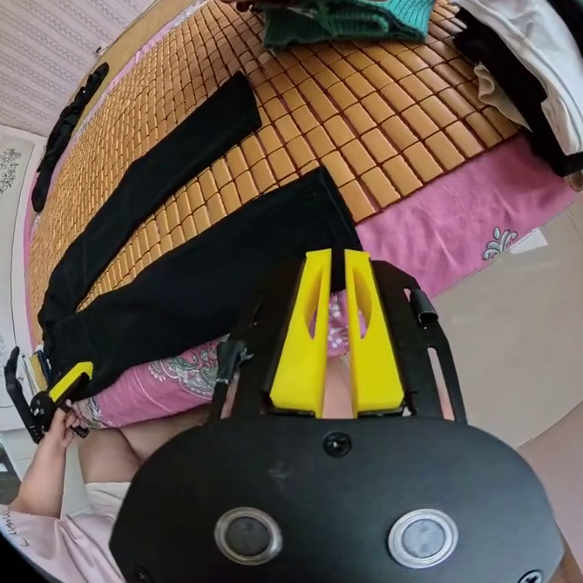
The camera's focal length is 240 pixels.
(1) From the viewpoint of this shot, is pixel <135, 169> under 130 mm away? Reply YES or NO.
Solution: NO
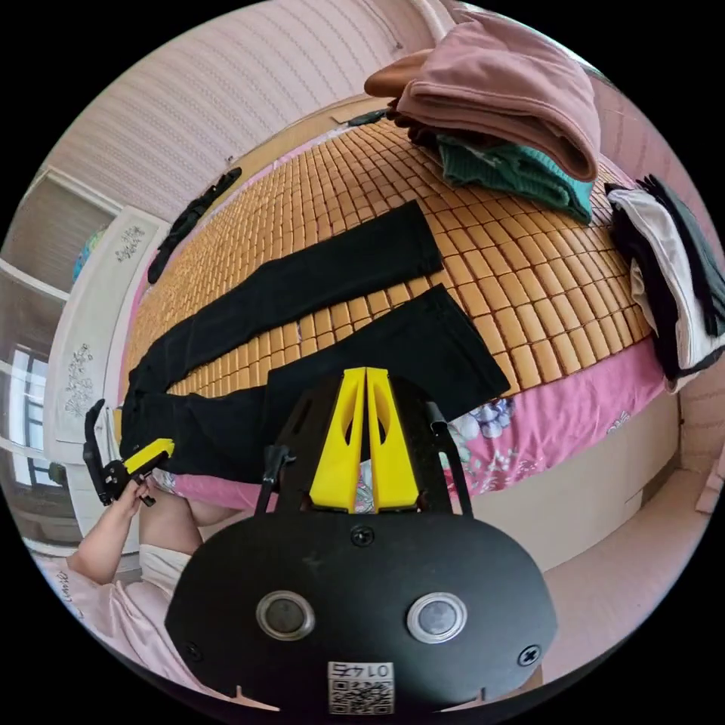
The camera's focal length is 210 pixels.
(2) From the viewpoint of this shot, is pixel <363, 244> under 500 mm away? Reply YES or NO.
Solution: YES
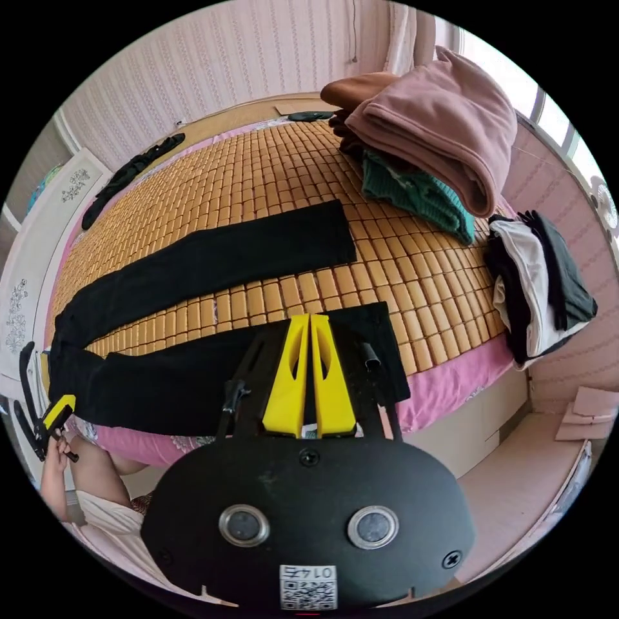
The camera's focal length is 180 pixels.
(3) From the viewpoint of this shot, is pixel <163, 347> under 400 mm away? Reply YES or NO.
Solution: YES
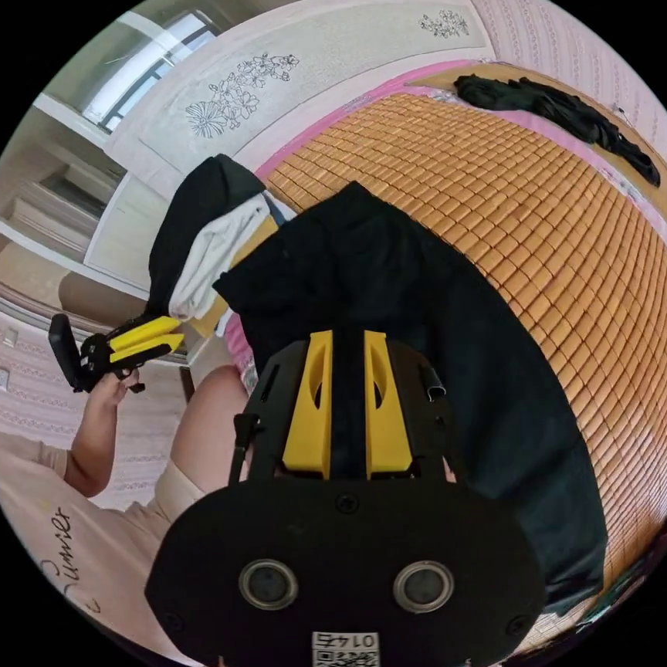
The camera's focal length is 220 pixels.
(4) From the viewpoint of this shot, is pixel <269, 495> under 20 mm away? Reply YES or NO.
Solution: NO
